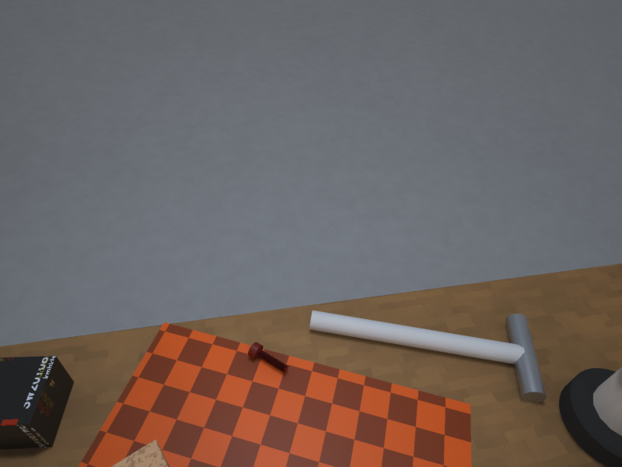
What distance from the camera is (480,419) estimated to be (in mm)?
494

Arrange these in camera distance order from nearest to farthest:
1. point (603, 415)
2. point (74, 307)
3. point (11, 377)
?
point (11, 377)
point (603, 415)
point (74, 307)

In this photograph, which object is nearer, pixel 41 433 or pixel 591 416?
pixel 41 433

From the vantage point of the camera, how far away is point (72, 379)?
1.622 feet

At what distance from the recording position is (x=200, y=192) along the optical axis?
1.848 metres

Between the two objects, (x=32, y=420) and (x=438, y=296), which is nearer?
(x=32, y=420)

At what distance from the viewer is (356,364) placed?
532 mm

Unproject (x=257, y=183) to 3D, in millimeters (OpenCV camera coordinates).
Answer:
(-239, -225, 1920)

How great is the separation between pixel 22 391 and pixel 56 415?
50 millimetres

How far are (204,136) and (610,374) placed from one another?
1.985m

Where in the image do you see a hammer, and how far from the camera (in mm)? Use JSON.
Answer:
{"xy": [450, 344], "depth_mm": 535}

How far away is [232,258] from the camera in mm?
1597

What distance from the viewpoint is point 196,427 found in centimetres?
46.6

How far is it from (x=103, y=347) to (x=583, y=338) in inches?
24.73

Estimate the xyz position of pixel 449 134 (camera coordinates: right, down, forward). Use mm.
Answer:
(753, -541, 2332)

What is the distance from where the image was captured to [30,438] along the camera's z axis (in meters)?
0.423

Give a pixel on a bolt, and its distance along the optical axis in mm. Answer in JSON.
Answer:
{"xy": [267, 357], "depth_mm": 515}

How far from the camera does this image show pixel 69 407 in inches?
18.58

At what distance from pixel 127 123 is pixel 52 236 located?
0.818 metres
